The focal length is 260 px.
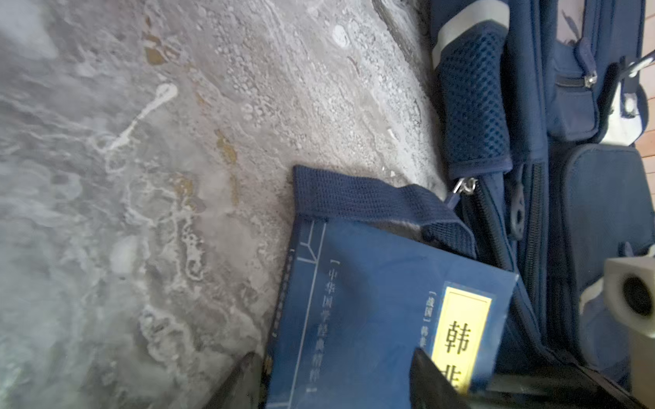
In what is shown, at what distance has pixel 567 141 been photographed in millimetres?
173

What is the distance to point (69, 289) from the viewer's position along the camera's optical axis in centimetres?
7.3

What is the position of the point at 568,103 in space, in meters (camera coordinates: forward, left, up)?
(0.178, -0.168, 0.066)

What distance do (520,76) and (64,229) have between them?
20.4cm

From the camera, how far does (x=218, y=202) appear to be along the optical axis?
0.095 metres

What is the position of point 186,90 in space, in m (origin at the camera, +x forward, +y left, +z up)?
(0.093, 0.049, 0.037)

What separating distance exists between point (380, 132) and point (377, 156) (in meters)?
0.013

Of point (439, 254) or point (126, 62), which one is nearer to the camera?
point (126, 62)

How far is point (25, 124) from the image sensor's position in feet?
0.234

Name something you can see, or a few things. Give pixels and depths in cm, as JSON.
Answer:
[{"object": "bag strap", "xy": [372, 200], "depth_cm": 11.6}]

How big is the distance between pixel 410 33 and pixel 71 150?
0.174 m

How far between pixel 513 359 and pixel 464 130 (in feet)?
0.435

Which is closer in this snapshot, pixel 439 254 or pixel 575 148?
pixel 439 254

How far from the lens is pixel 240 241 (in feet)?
0.323

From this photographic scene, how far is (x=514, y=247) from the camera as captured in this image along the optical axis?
0.152 metres

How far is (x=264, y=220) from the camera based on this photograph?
10.4cm

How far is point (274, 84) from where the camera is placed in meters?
0.111

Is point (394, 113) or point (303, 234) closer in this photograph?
point (303, 234)
